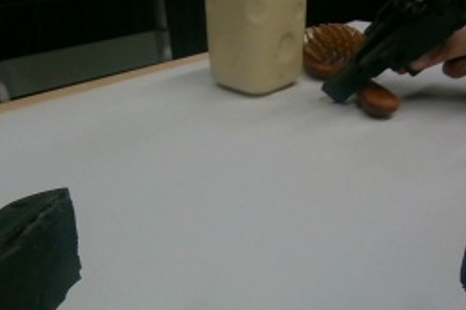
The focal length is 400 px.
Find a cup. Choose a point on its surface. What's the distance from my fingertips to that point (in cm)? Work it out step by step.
Where the fingertips would meet: at (265, 216), depth ≈ 11.4 cm
Cup: at (254, 0), depth ≈ 35.7 cm
Ahead = object depth - fingertip depth = 35.7 - 11.4 = 24.3 cm
Right of the fingertips ≈ 1.1 cm
Down from the fingertips ≈ -18.0 cm
Straight-line distance = sqrt(ahead^2 + right^2 + down^2) = sqrt(24.3^2 + 1.1^2 + (-18.0)^2) = 30.3 cm
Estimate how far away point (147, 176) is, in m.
0.288
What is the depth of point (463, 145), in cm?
30.7
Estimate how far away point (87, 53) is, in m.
1.690
